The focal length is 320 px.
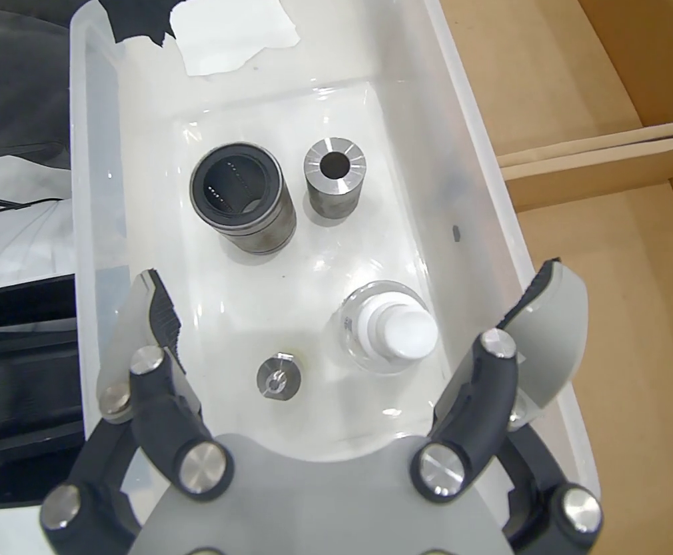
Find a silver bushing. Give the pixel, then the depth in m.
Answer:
[335,178], 0.202 m

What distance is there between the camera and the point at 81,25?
0.498 feet

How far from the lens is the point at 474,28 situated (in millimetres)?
253

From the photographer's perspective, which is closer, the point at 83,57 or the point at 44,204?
the point at 83,57

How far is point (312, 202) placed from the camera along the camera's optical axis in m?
0.223

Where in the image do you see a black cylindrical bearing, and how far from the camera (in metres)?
(242, 197), 0.218 metres

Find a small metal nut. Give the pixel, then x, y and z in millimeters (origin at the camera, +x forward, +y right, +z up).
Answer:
[278,380], at (178, -32, -55)

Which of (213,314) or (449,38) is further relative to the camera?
(213,314)

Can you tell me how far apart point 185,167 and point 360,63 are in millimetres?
159

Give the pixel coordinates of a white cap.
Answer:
(391, 329)

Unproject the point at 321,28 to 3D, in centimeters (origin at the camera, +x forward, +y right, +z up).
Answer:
(19.5, -1.1, 16.6)

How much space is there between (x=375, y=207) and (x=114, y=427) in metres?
0.199

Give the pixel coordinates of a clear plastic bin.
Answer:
(76, 110)

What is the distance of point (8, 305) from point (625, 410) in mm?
784

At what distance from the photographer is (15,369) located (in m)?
0.476

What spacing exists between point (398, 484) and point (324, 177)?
6.39 inches

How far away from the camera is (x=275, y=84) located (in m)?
0.234

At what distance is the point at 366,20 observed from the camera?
0.195 meters

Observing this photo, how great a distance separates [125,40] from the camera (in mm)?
173

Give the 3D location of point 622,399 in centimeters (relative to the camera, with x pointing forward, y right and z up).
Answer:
(21.9, 20.3, -8.8)

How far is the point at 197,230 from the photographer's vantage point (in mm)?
236

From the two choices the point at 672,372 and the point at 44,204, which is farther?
the point at 44,204
